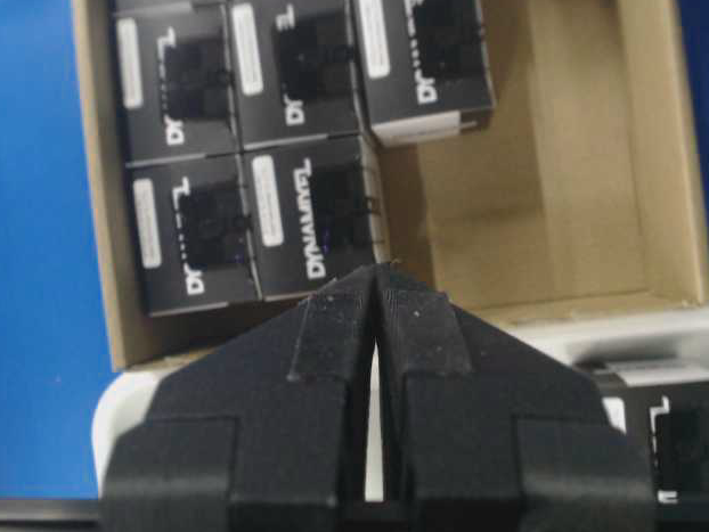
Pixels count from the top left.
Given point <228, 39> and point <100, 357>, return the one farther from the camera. point <100, 357>
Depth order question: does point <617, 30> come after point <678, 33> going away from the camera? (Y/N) Y
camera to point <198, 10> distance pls 295 mm
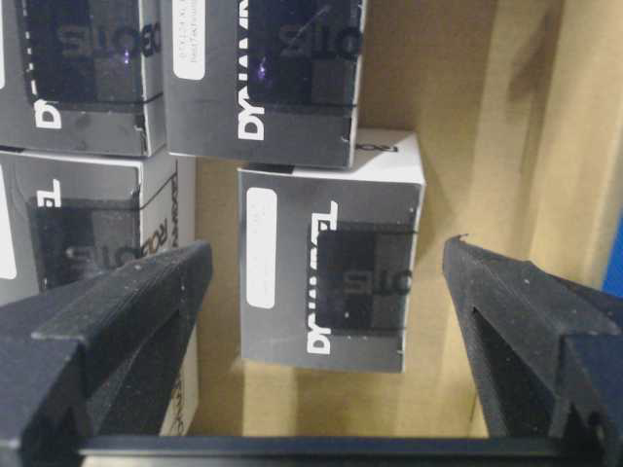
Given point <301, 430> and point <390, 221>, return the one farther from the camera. point <301, 430>
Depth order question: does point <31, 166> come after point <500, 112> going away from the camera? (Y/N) N
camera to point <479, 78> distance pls 200 mm
